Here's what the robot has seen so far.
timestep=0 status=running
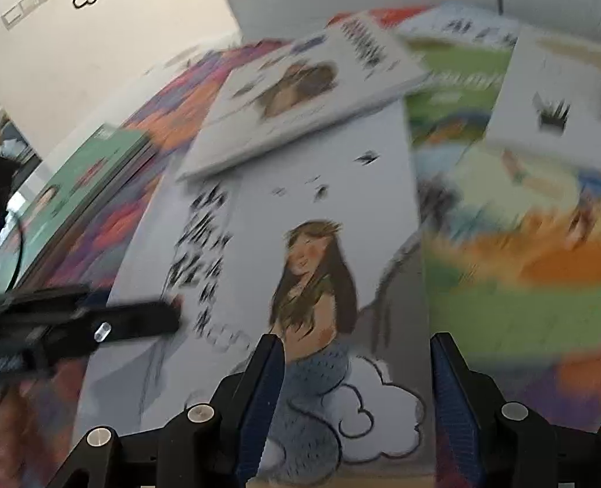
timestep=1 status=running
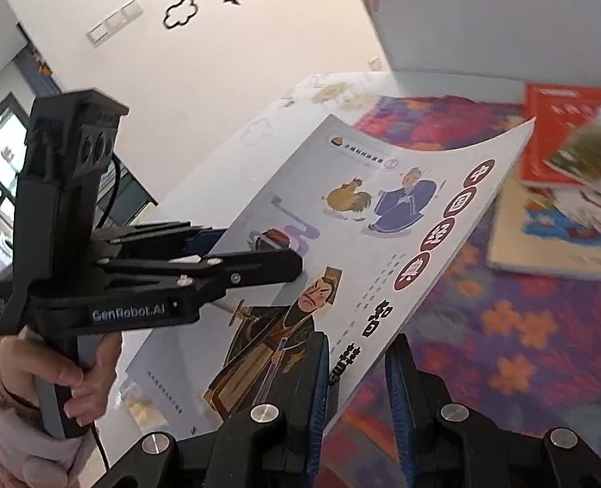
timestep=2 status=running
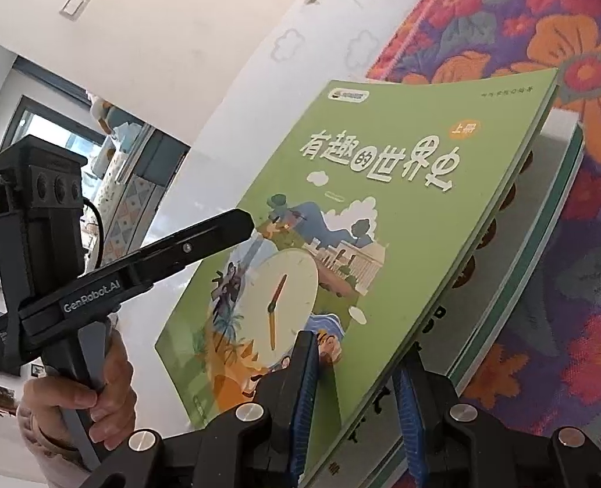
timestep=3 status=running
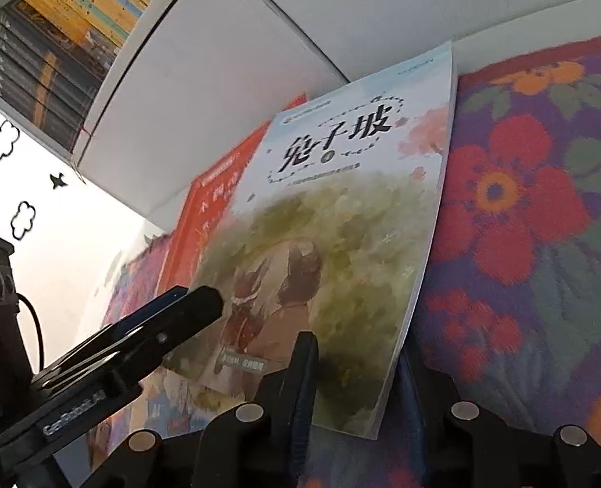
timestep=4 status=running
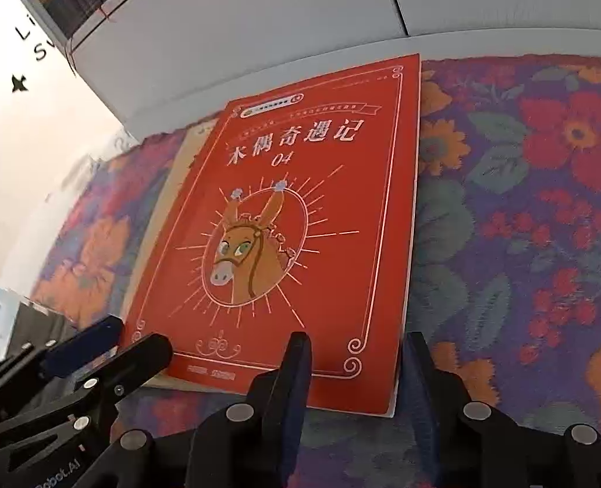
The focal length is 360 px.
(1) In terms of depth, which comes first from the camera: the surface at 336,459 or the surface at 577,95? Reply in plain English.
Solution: Out of the surface at 336,459 and the surface at 577,95, closest to the camera is the surface at 336,459.
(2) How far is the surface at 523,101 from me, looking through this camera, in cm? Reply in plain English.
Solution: Measured from the camera, the surface at 523,101 is 16.9 centimeters away.
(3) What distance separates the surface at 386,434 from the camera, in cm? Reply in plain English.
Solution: The surface at 386,434 is at a depth of 11.5 centimeters.
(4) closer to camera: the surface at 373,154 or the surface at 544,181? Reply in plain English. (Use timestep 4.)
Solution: Of the surface at 373,154 and the surface at 544,181, the one in front from the camera's view is the surface at 544,181.
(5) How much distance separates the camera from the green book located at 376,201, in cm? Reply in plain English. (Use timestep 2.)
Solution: The green book located at 376,201 sits 13.0 centimeters from the camera.
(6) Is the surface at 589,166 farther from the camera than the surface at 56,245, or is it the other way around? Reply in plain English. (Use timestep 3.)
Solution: As for the surface at 589,166 and the surface at 56,245, the farther away is the surface at 56,245.
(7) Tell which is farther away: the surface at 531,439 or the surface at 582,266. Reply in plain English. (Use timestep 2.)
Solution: Looking at the surface at 531,439 and the surface at 582,266, the one further back is the surface at 582,266.
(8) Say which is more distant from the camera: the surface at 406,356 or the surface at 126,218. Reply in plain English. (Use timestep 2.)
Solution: When the surface at 406,356 and the surface at 126,218 are compared by camera distance, the farther is the surface at 126,218.
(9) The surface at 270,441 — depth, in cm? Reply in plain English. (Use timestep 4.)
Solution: The surface at 270,441 is at a depth of 7.1 centimeters.
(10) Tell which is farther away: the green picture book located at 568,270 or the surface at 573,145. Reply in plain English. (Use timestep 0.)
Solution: Measured from the camera, the farther of the green picture book located at 568,270 and the surface at 573,145 is the surface at 573,145.
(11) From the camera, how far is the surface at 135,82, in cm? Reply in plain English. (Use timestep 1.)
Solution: The surface at 135,82 is at a depth of 132.5 centimeters.
